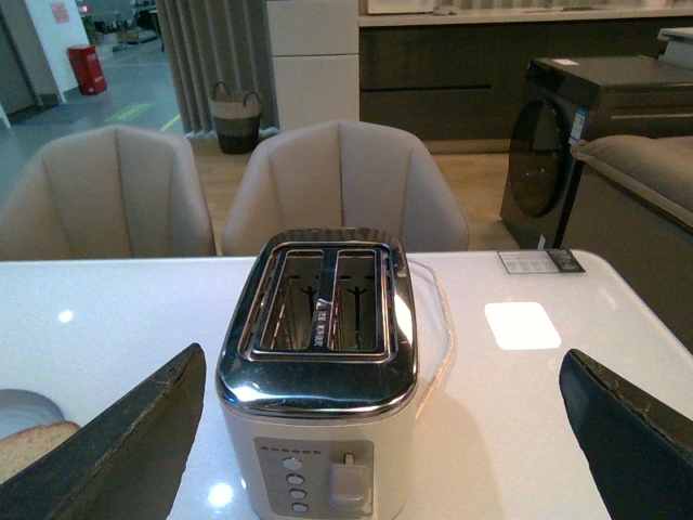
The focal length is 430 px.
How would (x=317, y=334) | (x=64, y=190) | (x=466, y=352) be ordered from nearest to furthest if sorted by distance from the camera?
(x=317, y=334) < (x=466, y=352) < (x=64, y=190)

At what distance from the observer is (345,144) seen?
3.014ft

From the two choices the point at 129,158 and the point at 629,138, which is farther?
the point at 629,138

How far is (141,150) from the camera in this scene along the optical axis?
936 millimetres

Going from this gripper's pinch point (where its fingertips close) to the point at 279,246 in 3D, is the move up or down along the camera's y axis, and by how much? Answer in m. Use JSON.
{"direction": "up", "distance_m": 0.042}

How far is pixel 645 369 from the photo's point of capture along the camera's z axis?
554 millimetres

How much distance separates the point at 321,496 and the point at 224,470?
16.0 cm

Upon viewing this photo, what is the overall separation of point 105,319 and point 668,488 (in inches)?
28.17

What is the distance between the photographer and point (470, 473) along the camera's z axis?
1.431 ft

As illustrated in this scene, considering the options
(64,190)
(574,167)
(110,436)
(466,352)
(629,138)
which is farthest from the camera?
(574,167)

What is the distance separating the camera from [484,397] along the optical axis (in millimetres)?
516

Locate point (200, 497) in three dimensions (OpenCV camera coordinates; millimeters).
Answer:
(-142, 226, 416)

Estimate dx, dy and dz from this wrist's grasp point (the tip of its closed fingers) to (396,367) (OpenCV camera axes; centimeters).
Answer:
(2.7, 5.0, 20.3)

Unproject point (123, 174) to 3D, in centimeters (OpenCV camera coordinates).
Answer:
(-49.7, -20.1, 95.7)

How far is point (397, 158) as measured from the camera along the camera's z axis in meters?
0.898

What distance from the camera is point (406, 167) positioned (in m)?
0.898

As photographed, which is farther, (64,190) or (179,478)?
(64,190)

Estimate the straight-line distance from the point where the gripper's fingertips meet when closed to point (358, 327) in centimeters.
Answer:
38.7

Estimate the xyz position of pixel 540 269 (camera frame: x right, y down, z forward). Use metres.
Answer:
(0.331, 0.007, 0.733)

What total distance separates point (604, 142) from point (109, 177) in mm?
1517

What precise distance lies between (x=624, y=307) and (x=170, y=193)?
0.877m

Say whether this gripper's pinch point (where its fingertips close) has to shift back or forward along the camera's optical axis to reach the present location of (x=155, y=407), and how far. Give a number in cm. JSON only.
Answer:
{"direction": "back", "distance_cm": 2.3}

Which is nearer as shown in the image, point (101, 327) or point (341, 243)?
point (341, 243)

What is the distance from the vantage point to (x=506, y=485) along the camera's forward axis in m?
0.425

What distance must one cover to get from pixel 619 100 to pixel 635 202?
431 mm

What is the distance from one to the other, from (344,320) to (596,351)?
36.1cm

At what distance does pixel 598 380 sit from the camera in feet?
0.285
